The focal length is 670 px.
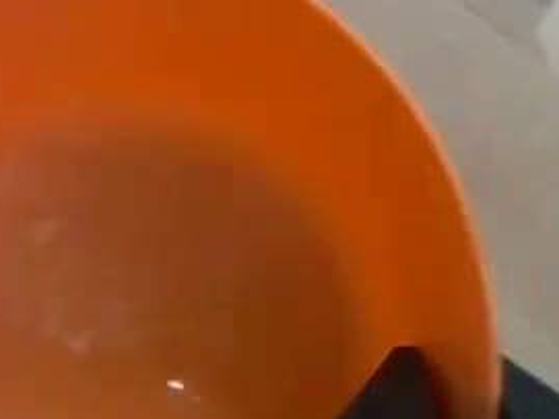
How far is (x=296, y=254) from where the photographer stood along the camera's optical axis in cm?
12.0

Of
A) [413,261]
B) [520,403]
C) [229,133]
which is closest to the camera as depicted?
[520,403]

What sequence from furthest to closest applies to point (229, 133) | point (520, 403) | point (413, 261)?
1. point (229, 133)
2. point (413, 261)
3. point (520, 403)

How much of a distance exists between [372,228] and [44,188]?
0.059 metres

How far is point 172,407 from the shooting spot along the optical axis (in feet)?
0.403

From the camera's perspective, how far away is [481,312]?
83 millimetres

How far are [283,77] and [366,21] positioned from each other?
0.034m

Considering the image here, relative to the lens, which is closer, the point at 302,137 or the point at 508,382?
the point at 508,382

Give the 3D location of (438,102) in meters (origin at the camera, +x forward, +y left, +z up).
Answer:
(0.130, -0.031, 0.021)

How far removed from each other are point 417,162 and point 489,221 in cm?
4.1

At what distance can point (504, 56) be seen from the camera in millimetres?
130

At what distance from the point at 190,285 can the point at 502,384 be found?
6.1 cm

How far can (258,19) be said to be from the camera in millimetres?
103

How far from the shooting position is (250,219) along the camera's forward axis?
0.401ft

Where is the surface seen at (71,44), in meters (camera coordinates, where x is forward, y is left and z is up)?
(0.115, 0.032, 0.026)

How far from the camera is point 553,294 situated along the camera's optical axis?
12.4cm

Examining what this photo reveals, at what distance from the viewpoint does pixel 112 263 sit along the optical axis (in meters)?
0.126

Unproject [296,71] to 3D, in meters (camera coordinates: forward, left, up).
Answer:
(0.106, -0.003, 0.021)

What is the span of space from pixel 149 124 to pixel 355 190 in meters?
0.039

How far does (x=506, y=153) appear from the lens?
128 millimetres

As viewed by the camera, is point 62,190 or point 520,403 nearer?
point 520,403

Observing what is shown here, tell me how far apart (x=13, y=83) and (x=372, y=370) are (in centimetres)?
7.6

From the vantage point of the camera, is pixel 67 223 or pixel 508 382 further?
pixel 67 223
